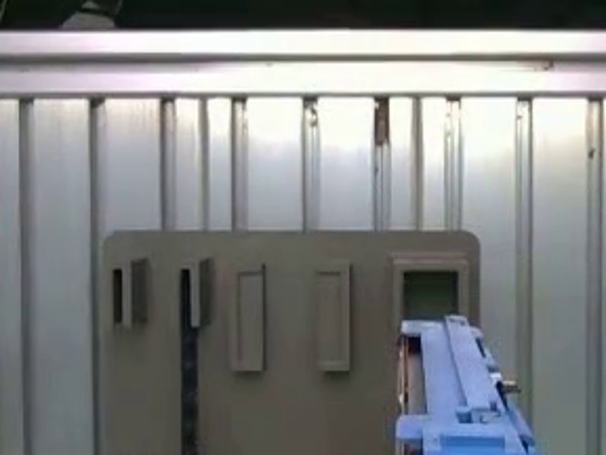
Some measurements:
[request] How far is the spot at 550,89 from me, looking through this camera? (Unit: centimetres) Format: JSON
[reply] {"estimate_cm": 45.1}
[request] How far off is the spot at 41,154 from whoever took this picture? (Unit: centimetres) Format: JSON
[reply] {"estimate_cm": 48.8}
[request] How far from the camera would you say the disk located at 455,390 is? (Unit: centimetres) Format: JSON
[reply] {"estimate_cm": 17.6}
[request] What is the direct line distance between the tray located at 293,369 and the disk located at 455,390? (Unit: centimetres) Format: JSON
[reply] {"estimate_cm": 29.5}
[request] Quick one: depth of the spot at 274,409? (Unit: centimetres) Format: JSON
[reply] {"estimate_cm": 46.8}
